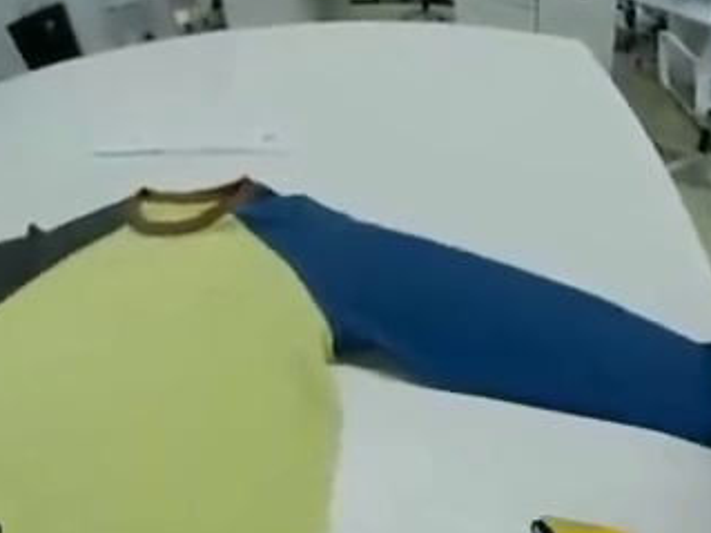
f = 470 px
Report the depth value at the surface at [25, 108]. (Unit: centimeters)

85.2 centimeters

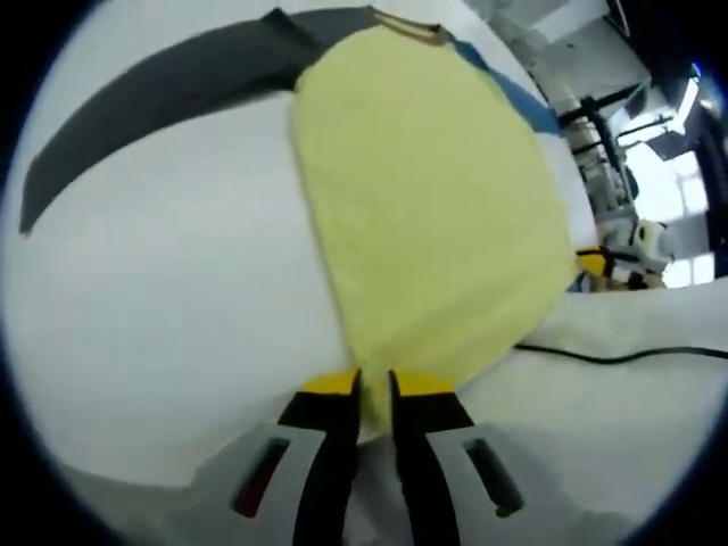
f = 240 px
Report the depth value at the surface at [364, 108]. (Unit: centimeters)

15.4 centimeters

